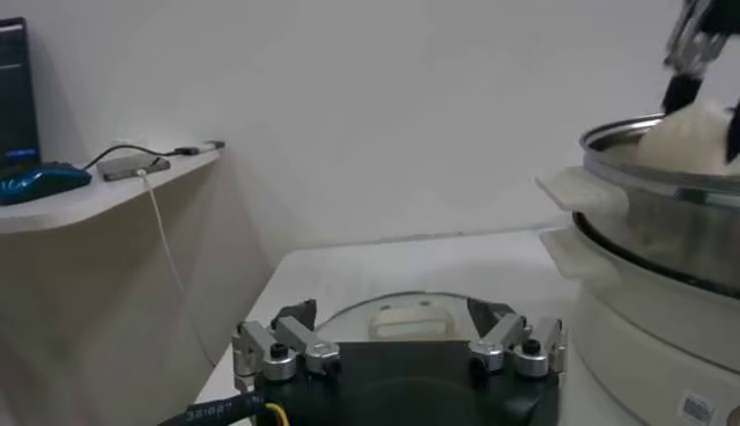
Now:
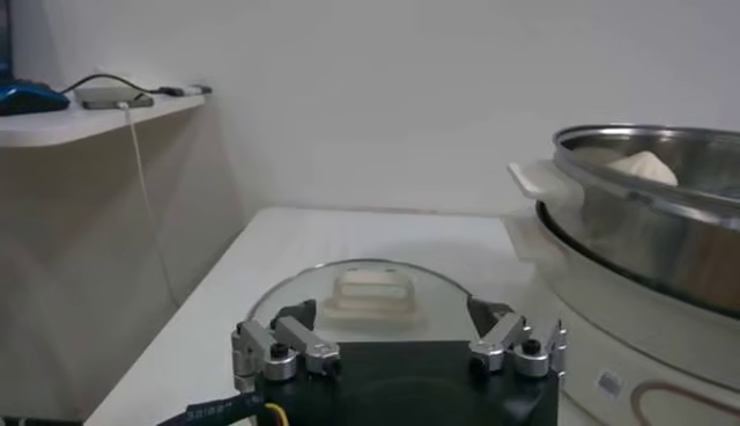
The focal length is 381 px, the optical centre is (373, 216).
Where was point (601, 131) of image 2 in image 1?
[633, 125]
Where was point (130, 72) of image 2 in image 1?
[145, 138]
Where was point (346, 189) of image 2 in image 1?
[368, 222]
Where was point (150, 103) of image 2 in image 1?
[167, 166]
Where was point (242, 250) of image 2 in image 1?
[271, 299]
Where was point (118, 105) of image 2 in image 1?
[136, 173]
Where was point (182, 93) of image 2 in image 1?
[196, 151]
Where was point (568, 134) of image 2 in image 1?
[596, 135]
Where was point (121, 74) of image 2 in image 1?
[138, 142]
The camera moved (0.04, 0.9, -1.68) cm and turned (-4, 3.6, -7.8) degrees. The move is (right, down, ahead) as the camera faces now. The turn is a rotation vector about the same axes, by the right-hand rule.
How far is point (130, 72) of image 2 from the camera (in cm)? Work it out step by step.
In image 1: (145, 138)
Lens distortion: small
With the camera's turn undone = (145, 138) rotated by (4, -3.6, 7.8) degrees = (122, 72)
Disparity in x = 122 - 130 = -8 px, too small to triangulate
Estimated depth: about 69.1 cm
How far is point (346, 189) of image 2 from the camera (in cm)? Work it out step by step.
In image 1: (368, 222)
Lens distortion: small
With the camera's turn undone = (368, 222) rotated by (4, -3.6, 7.8) degrees = (345, 193)
Disparity in y = 193 - 189 = 4 px, too small to triangulate
Estimated depth: about 73.9 cm
